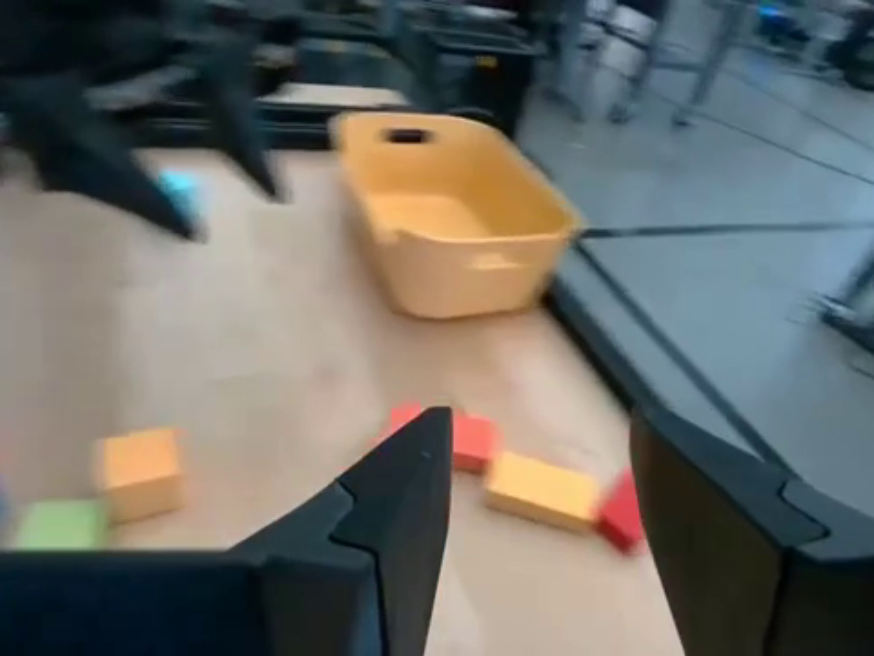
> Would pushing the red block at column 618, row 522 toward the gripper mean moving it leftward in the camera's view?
yes
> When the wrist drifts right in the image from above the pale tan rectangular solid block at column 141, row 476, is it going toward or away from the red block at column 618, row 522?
toward
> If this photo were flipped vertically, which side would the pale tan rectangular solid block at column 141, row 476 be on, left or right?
left
